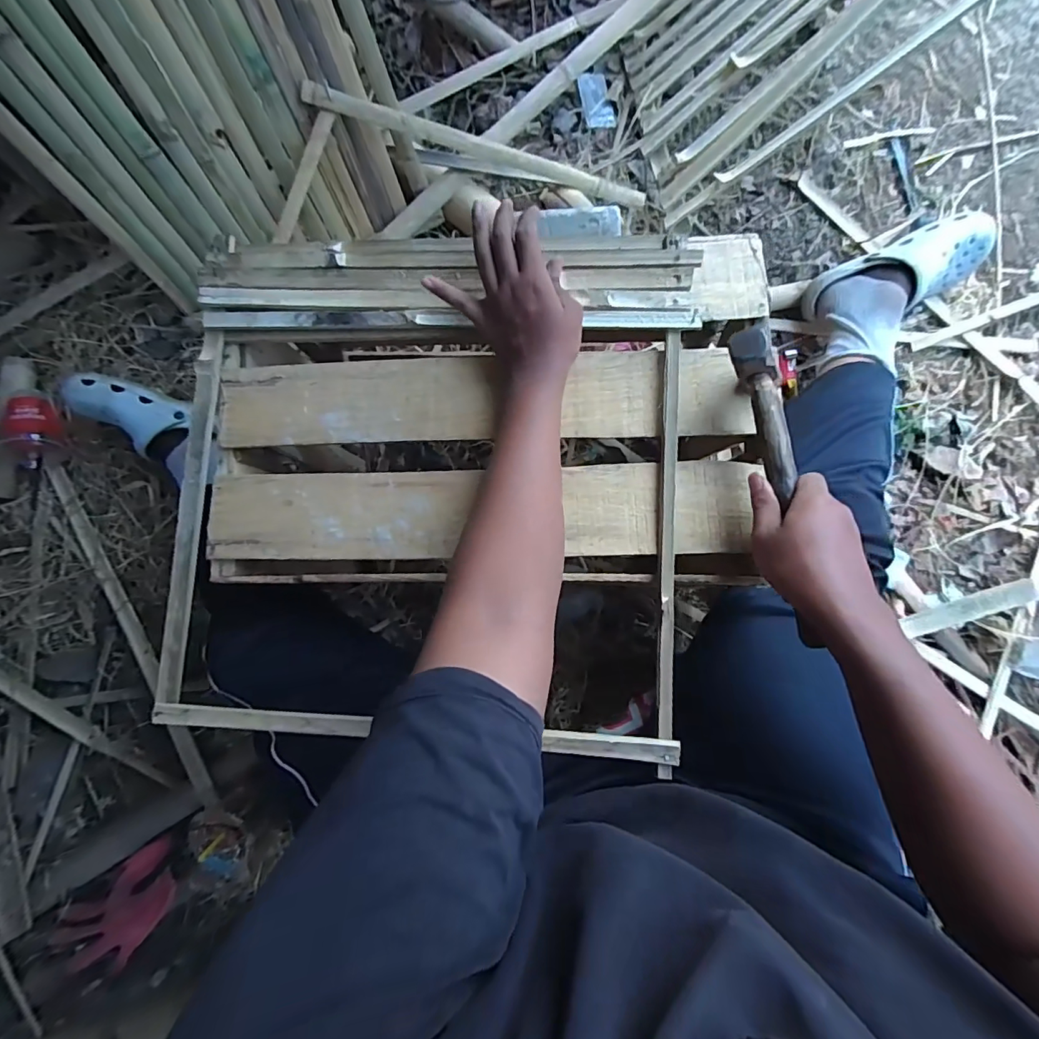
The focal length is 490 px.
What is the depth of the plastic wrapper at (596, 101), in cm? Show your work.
Endpoints: (589, 72), (602, 129)
Real size ~ 10.9 cm
Size in pixels = sqrt((602 - 589)**2 + (129 - 72)**2) = 58 px
Depth = focal length * real size / size in pixels = 490 * 10.9 / 58 = 92.1 cm
